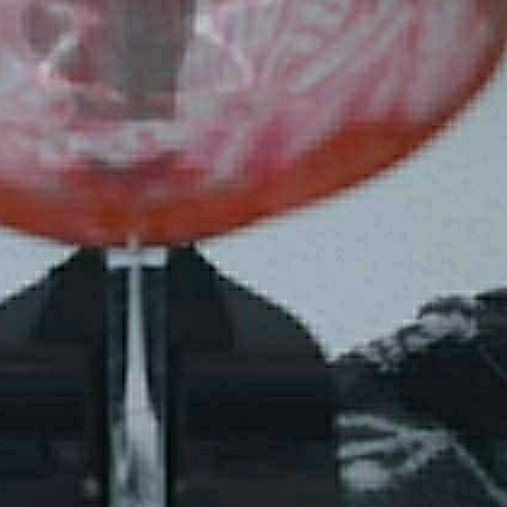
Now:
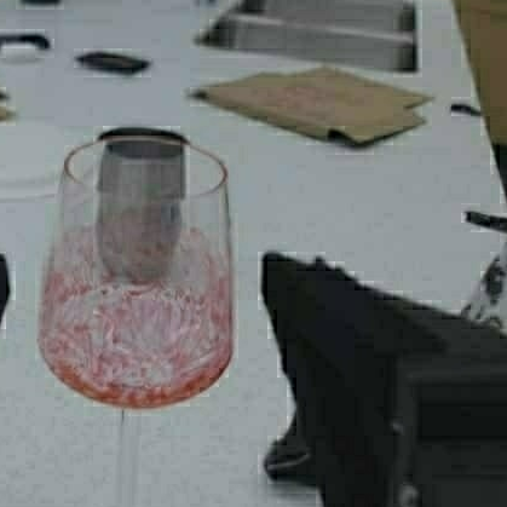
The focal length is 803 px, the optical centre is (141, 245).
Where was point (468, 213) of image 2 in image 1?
out of view
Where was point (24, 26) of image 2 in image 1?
out of view
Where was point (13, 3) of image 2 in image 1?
out of view
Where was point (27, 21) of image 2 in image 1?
out of view
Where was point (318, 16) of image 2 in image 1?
out of view
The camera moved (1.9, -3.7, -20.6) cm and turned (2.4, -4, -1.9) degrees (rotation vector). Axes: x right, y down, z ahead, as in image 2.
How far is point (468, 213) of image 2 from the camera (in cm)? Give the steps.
In image 1: out of view, so can't triangulate
Depth ≈ 78.8 cm
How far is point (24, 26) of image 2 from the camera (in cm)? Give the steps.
In image 1: out of view, so can't triangulate
Depth ≈ 144.0 cm
